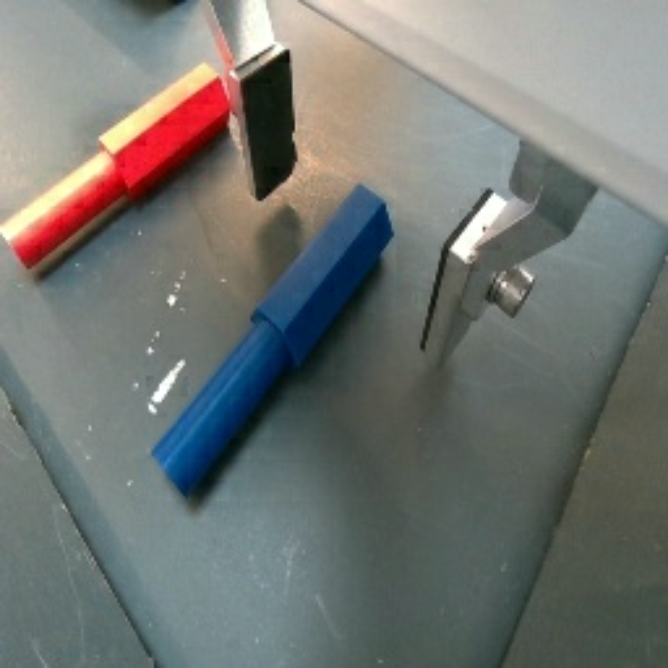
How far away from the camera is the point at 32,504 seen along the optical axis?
0.111 meters

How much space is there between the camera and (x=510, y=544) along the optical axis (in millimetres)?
118

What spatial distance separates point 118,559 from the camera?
11.8 centimetres

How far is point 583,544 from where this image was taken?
104 millimetres

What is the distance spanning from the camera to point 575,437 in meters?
0.131

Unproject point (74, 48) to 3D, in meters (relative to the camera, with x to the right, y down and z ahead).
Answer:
(-0.145, -0.123, 0.231)

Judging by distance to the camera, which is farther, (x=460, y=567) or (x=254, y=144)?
(x=254, y=144)

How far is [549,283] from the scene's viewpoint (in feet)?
0.514

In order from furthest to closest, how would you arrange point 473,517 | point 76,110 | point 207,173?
point 76,110 > point 207,173 > point 473,517

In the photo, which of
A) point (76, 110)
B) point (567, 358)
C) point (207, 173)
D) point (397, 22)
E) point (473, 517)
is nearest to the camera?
point (397, 22)

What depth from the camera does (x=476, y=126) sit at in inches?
7.70

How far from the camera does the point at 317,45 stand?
0.745 feet

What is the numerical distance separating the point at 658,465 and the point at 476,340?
58 millimetres

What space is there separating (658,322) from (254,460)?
13.7 centimetres

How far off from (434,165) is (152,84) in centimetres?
15.1

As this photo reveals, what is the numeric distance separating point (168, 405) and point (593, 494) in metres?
0.131

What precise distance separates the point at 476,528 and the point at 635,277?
0.339 ft

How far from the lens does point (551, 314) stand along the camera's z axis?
150mm

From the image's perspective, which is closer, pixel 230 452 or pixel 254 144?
pixel 230 452

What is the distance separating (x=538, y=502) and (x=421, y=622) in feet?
0.149

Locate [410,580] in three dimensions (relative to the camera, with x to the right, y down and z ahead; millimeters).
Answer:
(24, 52, 114)

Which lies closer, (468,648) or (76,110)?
(468,648)

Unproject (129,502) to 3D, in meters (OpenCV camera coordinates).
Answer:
(-0.061, 0.039, 0.125)
